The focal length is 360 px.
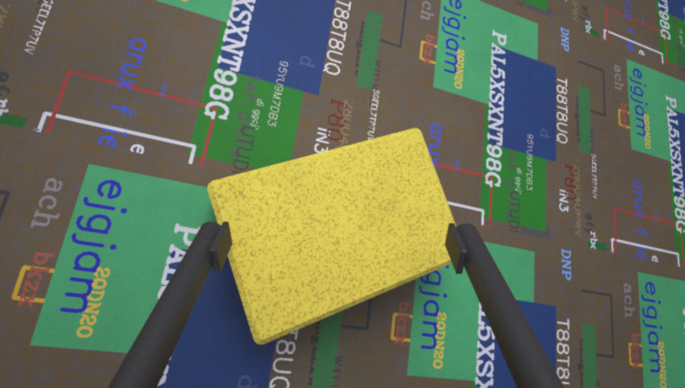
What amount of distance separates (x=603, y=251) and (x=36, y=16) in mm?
318

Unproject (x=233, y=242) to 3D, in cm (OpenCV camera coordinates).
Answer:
(-3.9, 1.7, 12.8)

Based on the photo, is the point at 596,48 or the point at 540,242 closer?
the point at 540,242

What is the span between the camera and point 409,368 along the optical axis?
17.0 cm

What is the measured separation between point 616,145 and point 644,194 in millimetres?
37

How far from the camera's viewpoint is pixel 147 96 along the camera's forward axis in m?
0.159

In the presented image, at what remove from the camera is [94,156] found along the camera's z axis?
5.84 inches

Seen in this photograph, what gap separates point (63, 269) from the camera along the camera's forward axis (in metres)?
0.138

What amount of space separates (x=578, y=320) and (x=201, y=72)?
0.242m

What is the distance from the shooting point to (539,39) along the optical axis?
238mm

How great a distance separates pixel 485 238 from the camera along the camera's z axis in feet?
0.645

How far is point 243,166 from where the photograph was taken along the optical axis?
0.543ft

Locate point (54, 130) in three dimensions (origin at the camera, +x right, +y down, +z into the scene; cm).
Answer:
(-11.8, -2.6, 14.6)

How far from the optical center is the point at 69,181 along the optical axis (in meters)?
0.144

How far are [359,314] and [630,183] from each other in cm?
20.6

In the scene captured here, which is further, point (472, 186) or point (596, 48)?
point (596, 48)

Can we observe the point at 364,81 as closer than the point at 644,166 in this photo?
Yes
